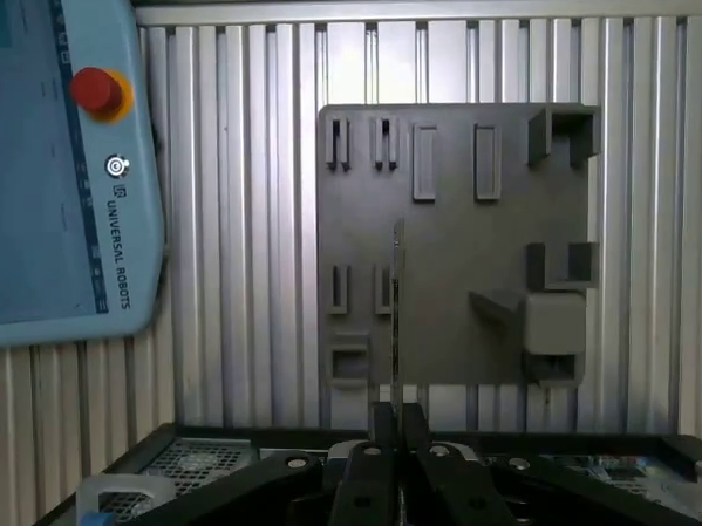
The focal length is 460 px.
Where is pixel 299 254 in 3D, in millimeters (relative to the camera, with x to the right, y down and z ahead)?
(-41, -6, 368)

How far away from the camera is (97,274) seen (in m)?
0.344

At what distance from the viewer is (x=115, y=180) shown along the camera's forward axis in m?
0.335

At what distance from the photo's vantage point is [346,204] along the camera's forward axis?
1.174 ft

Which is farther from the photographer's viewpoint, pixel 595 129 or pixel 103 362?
pixel 103 362

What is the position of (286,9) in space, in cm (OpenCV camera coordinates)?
(-5.1, -20.0, 36.7)

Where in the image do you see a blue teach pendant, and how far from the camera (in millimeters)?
[56, 163], 341 millimeters

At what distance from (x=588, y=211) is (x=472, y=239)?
0.314 ft

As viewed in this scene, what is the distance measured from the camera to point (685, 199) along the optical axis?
0.355 meters

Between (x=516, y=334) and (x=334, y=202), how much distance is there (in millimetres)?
179

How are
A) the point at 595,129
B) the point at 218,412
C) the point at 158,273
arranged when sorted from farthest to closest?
the point at 218,412
the point at 158,273
the point at 595,129

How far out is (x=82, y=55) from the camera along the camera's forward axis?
0.331 metres

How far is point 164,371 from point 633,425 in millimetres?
378

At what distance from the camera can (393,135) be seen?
34.8cm

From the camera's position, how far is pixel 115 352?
374 millimetres

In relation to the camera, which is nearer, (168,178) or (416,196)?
(416,196)

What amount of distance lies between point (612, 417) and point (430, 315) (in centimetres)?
16.8

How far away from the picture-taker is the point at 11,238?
349mm

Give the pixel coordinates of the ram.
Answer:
(396, 304)

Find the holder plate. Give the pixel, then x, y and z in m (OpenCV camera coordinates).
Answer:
[454, 304], at (0.080, 0.032, 0.355)
